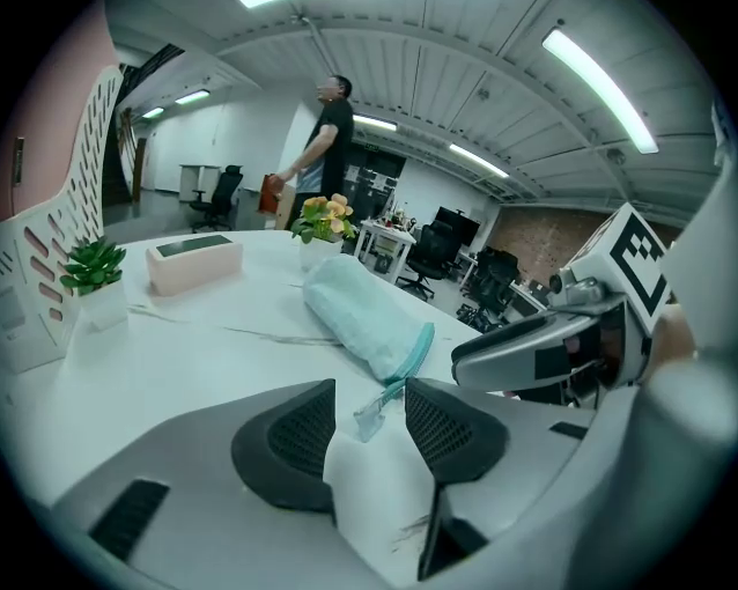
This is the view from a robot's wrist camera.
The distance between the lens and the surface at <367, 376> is 0.17 metres.
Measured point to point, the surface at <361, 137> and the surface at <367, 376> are 5.05 metres apart.
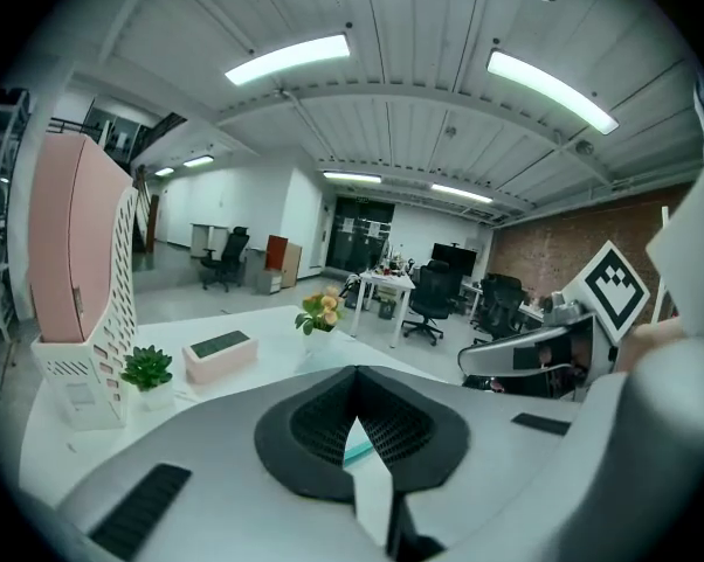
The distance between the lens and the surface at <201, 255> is 2.89 metres.
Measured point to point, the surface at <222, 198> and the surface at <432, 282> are 4.48 metres apart.
